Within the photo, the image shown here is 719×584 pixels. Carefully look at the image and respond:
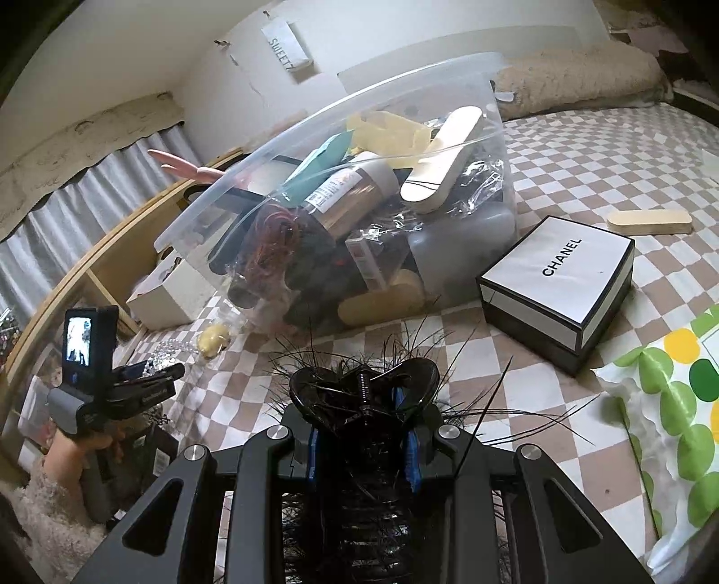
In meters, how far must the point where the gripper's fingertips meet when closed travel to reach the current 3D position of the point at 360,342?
0.145

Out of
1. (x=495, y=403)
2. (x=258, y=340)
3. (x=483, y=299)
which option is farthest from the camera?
(x=258, y=340)

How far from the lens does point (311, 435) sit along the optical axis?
0.261 ft

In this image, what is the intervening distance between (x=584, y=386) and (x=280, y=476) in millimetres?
184

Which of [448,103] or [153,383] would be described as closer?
[448,103]

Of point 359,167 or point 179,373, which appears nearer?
point 359,167

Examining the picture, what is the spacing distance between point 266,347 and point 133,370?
0.623ft

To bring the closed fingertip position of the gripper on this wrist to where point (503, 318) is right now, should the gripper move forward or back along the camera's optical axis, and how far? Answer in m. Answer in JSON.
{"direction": "forward", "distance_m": 0.061}

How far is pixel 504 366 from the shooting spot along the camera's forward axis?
18.0cm

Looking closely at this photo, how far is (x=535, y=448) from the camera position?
0.064 metres

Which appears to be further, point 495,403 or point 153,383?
point 153,383

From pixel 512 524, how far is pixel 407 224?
20.3cm

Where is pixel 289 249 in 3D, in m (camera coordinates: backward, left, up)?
(-0.234, 0.063, 0.051)

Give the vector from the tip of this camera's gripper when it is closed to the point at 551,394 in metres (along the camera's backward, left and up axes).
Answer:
(-0.016, -0.124, -0.021)

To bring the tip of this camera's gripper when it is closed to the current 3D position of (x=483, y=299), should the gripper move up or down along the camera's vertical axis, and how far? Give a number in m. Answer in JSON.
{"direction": "up", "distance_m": 0.043}

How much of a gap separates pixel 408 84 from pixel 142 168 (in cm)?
138.0

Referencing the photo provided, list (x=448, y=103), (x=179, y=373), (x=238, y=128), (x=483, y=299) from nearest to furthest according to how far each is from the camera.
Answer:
1. (x=448, y=103)
2. (x=483, y=299)
3. (x=179, y=373)
4. (x=238, y=128)

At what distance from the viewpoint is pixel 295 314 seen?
29.7cm

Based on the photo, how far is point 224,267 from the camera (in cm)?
26.0

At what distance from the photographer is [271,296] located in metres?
0.280

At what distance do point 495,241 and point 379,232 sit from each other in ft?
0.316

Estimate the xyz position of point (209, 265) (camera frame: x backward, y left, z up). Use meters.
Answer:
(-0.261, 0.162, 0.045)

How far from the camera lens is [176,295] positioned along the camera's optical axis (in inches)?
19.86

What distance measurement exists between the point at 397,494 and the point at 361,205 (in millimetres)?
198

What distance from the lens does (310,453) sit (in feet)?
0.235

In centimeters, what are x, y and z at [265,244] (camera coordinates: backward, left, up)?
(-23.1, 8.6, 5.7)

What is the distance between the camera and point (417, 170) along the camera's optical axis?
0.199 m
